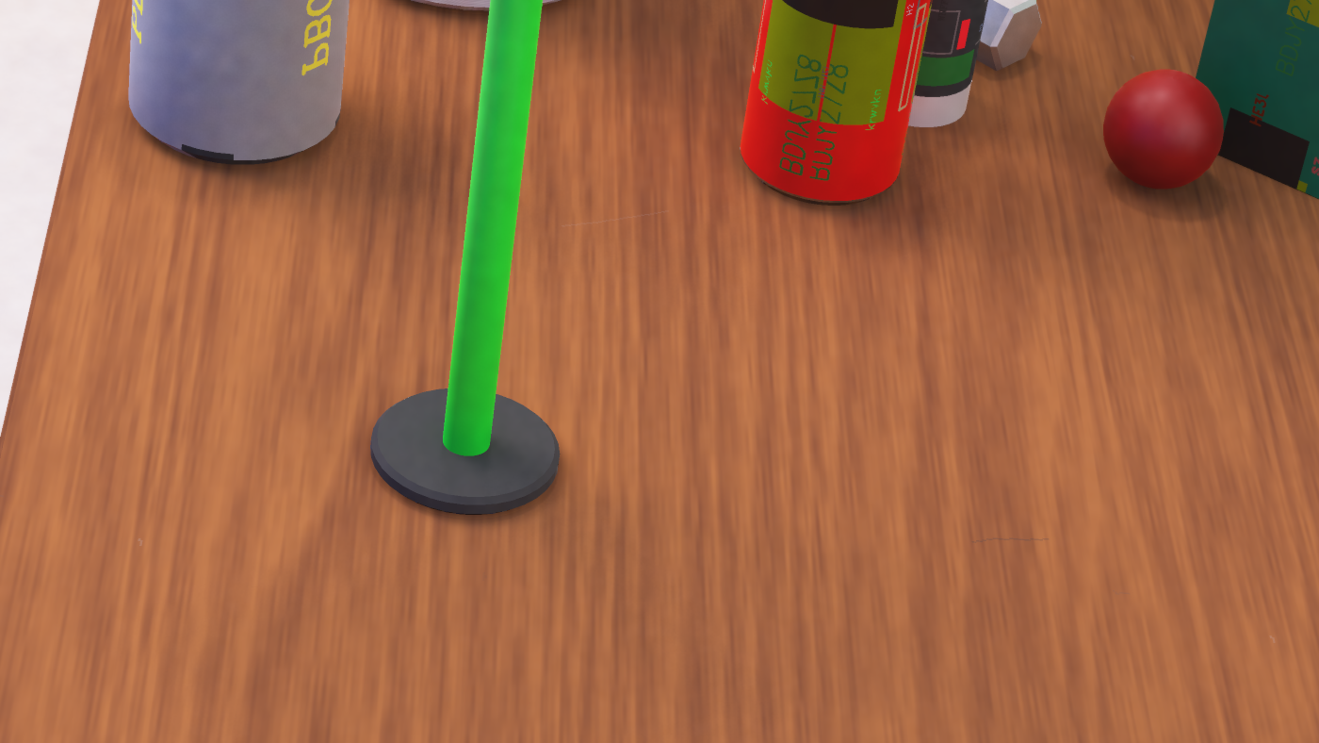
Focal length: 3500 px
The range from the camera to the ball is one hundred forty-two centimetres.
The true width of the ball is five centimetres.
